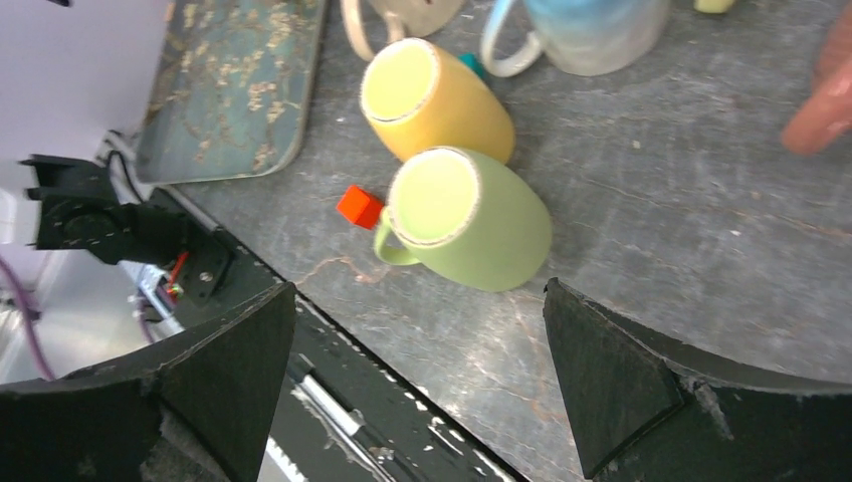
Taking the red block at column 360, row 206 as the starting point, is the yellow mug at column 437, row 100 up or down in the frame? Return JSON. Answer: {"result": "up"}
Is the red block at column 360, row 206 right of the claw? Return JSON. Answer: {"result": false}
